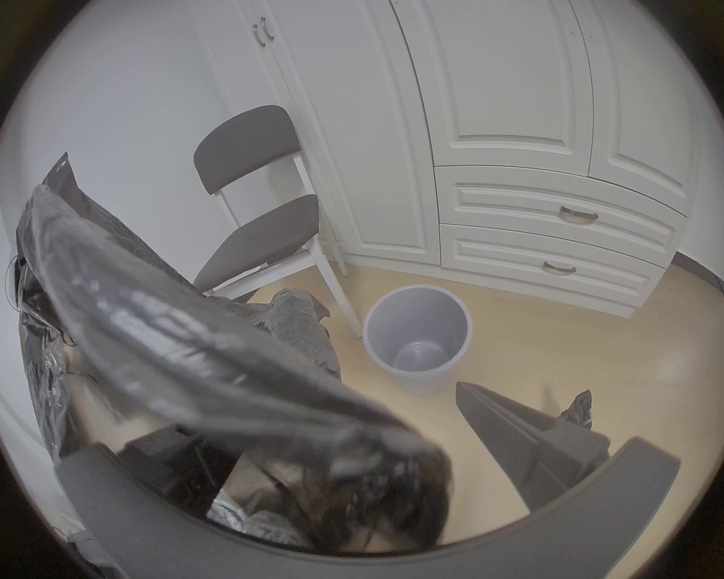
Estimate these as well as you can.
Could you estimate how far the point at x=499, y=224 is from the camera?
473 mm
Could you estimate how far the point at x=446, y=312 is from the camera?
451 mm
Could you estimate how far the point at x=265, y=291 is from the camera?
1097 mm
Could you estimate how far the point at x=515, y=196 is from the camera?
394 mm
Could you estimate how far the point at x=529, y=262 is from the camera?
492 mm
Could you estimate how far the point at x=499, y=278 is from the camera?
603 mm
